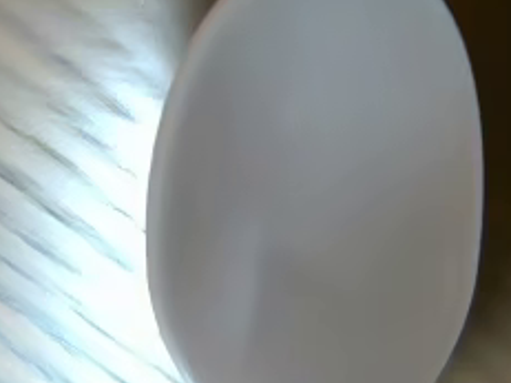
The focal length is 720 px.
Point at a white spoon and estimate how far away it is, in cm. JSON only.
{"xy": [317, 158], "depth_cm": 7.2}
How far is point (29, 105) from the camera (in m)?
0.084
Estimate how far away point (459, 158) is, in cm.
7.4
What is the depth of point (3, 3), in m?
0.078
